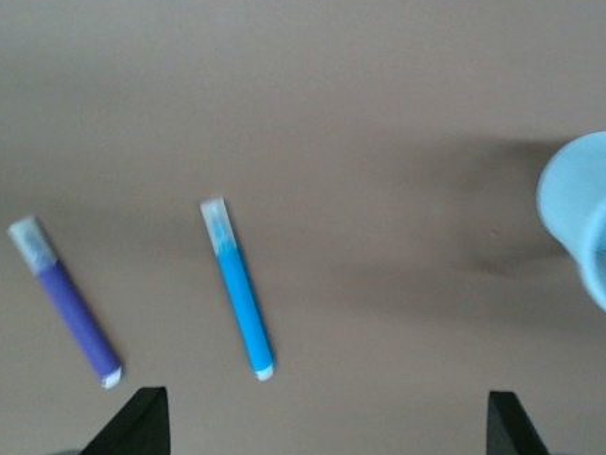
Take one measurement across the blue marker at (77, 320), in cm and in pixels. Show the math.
Real size ≈ 13.3 cm
Endpoints: (19, 222), (115, 383)
Size in pixels = √((115 − 19)² + (383 − 222)²) = 187 px
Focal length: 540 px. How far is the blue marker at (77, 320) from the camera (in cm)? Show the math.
Distance = focal length × real size ÷ size in pixels = 540 × 13.3 ÷ 187 = 38.4 cm
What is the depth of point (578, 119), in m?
0.337
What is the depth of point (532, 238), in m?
0.360
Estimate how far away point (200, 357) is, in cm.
39.6
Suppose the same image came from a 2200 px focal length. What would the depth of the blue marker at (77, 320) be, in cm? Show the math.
Distance = focal length × real size ÷ size in pixels = 2200 × 13.3 ÷ 187 = 156.5 cm
